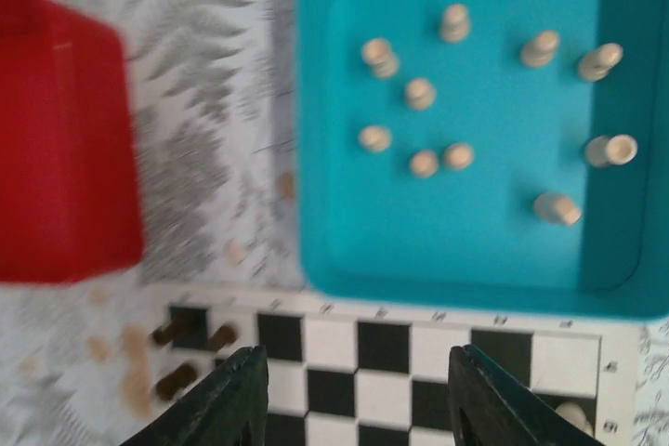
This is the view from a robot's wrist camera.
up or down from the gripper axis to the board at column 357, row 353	Down.
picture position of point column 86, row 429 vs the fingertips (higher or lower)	Lower.
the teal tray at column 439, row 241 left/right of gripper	Right.
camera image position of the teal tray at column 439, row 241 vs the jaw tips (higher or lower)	Higher.
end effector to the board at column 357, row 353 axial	139 mm.
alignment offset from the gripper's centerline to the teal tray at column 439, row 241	52 mm to the right / 45 mm down.
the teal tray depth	251 mm.
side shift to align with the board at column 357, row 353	2 mm to the right.
